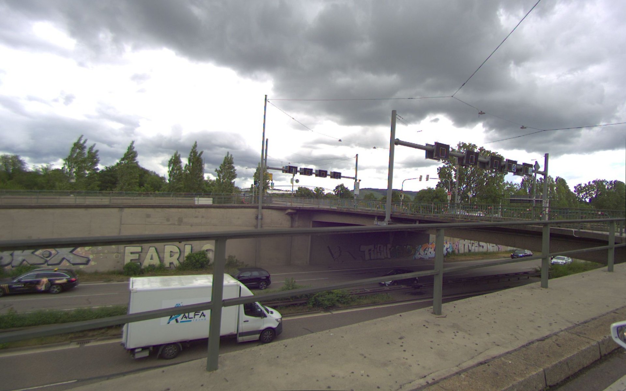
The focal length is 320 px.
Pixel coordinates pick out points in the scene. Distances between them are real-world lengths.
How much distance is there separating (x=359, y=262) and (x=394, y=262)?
16.0 feet

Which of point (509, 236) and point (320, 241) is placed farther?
point (320, 241)

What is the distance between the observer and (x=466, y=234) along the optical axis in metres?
21.2

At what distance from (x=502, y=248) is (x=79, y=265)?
66.3m

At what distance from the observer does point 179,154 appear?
41.9m

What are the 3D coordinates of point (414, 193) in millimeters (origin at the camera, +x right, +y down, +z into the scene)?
(24133, -1108, 78387)

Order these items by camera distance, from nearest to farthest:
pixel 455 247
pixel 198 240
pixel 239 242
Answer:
pixel 198 240, pixel 239 242, pixel 455 247

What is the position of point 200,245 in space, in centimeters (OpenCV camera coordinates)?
(-1158, 462, 3230)

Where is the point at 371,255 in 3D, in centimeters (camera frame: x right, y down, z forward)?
(762, 757, 4355)

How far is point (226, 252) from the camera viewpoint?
33.6 metres

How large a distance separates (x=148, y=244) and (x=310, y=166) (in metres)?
33.1

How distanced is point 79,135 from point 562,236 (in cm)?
4548

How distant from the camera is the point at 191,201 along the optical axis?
3812 centimetres

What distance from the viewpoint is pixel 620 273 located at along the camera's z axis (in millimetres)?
5763

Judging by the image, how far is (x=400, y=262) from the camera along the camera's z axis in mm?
42772

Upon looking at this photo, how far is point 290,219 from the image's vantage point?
123ft

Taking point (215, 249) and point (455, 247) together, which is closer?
point (215, 249)

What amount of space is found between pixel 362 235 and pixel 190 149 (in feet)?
91.7

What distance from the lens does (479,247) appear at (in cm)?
5892

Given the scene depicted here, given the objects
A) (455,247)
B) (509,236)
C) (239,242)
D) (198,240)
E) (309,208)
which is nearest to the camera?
(509,236)

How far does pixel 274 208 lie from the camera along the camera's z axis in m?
36.4

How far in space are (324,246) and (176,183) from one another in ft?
66.6

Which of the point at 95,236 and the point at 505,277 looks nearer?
the point at 95,236
